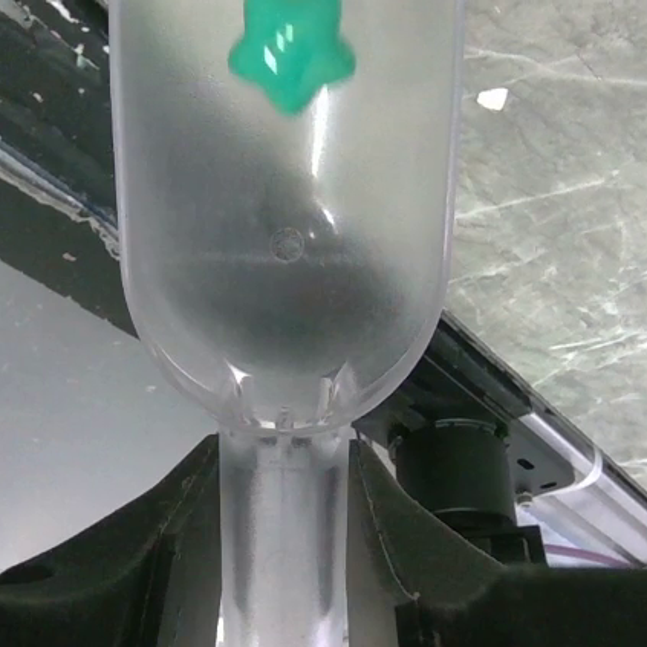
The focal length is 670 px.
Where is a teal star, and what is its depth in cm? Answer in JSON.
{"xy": [292, 54], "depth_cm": 10.9}
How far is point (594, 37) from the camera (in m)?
0.208
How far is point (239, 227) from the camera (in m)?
0.113
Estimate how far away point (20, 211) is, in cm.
26.5
